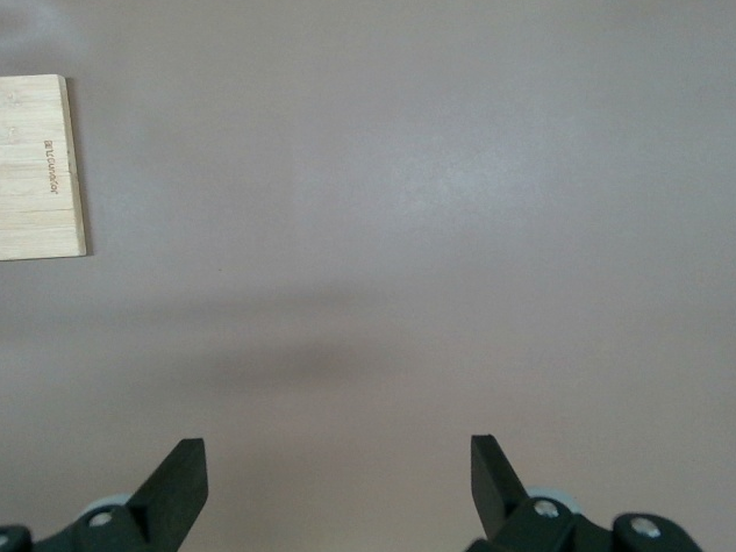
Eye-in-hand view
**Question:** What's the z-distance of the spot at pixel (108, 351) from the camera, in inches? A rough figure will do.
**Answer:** 25 inches

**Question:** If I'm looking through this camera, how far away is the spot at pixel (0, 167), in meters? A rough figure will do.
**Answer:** 0.59 meters

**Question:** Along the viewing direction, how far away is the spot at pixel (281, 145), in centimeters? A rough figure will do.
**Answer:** 60 centimeters

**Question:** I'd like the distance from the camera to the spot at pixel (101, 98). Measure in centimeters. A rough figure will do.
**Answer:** 59 centimeters

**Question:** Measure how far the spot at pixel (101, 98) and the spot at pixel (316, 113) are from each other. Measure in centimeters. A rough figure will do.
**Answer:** 29 centimeters

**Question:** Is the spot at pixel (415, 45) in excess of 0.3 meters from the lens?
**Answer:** yes

